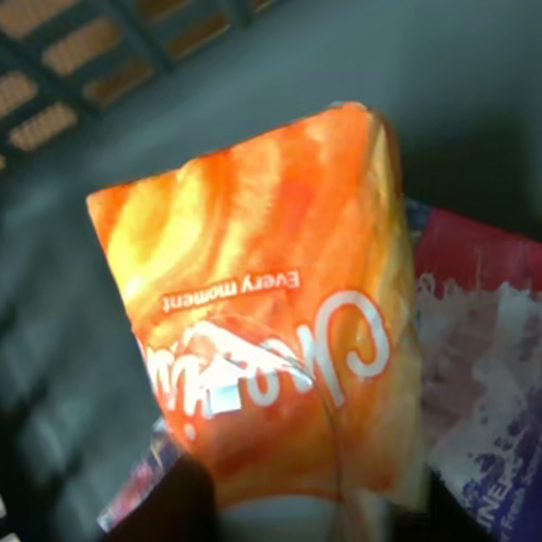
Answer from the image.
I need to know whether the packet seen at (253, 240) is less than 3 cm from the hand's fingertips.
no
